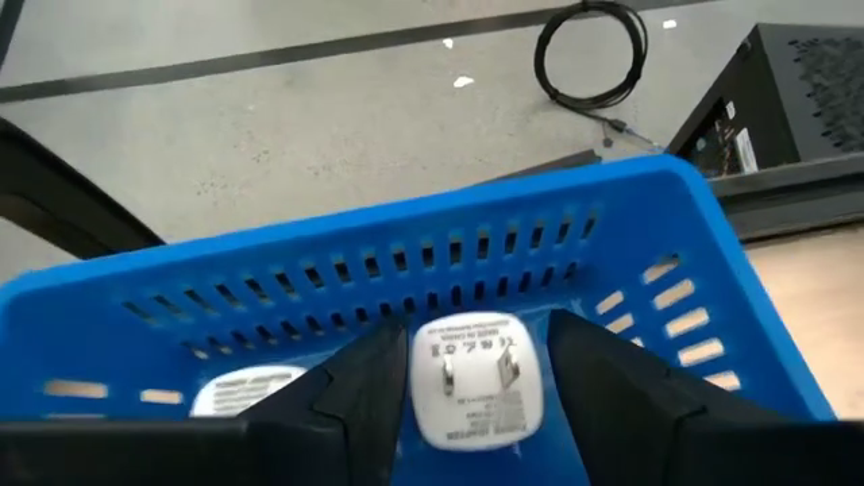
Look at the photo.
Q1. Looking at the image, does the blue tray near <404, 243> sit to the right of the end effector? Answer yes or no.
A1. no

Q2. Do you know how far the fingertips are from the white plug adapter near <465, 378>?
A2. ~1.5 cm

